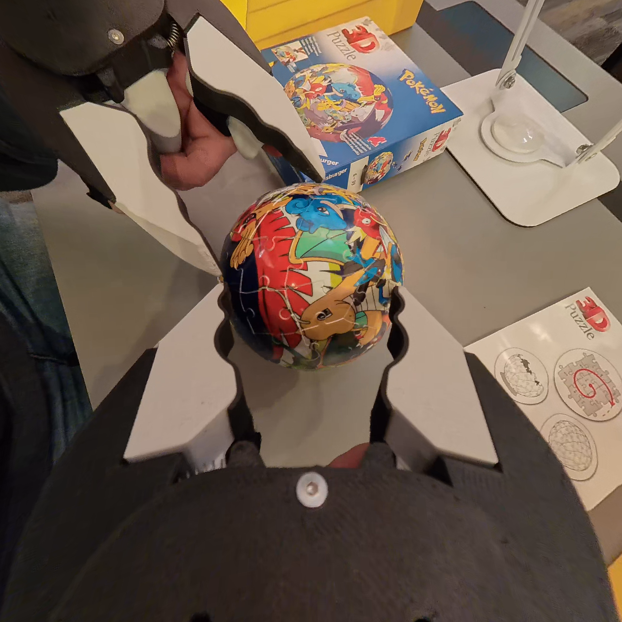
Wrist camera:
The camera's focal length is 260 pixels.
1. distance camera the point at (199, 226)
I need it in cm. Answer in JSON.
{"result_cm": 28.4}
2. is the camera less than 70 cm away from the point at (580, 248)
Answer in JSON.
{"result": true}
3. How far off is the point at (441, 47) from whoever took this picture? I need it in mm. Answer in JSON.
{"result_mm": 386}
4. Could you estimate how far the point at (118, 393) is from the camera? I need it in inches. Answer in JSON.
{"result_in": 2.9}
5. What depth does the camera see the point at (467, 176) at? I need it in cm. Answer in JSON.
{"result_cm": 31.3}
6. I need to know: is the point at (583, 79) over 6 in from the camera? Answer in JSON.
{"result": true}
